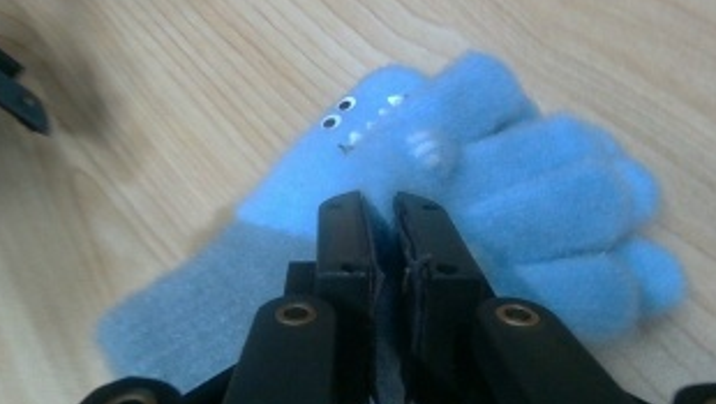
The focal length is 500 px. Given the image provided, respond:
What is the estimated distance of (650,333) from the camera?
0.13m

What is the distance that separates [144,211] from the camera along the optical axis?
16.2 cm

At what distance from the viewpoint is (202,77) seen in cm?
18.0

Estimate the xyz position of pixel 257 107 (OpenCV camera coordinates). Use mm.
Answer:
(-35, -32, 171)

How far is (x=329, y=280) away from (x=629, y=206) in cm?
6.3

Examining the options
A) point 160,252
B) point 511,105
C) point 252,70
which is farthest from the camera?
point 252,70

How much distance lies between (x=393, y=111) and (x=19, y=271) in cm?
13.7

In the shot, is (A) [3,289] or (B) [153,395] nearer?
(B) [153,395]

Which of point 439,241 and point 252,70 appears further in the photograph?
point 252,70

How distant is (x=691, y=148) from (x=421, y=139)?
89mm

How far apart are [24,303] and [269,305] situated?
0.13 metres

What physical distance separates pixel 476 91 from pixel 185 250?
99 mm

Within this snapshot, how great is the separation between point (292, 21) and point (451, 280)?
0.456 feet

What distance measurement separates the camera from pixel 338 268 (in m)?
0.08

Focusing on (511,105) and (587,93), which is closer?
(511,105)

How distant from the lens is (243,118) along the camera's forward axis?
17.0cm

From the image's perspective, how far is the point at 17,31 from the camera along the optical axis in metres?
0.21

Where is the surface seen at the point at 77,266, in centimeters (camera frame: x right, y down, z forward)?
(-9.2, 2.1, 15.7)

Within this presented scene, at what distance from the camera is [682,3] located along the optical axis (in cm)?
16.3

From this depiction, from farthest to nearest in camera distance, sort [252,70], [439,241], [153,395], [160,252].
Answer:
[252,70], [160,252], [439,241], [153,395]

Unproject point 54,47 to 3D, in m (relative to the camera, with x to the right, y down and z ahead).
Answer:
(-0.124, -0.063, 0.198)

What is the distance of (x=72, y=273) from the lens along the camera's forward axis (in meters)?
0.16

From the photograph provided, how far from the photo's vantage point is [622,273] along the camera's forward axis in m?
0.10
